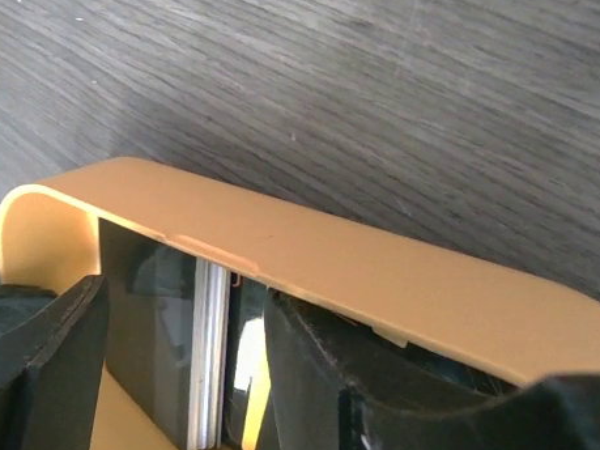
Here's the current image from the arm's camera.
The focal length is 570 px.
How far off is point 548,153 from whoever took this picture? (Unit: cm) Round it. Don't use digits. thirteen centimetres
Say the depth of point 322,195. (Unit: cm) Round it. Don't use digits. sixteen centimetres
Is point 64,215 in excess of 33 centimetres from the lens? Return a boolean. false
Depth of point 20,46 from the viewer? (Unit: cm) Round it. Don't use digits. twenty-one centimetres
From this vantage point, how far off is point 581,56? (Unit: cm) Round it. Don't use digits. twelve centimetres
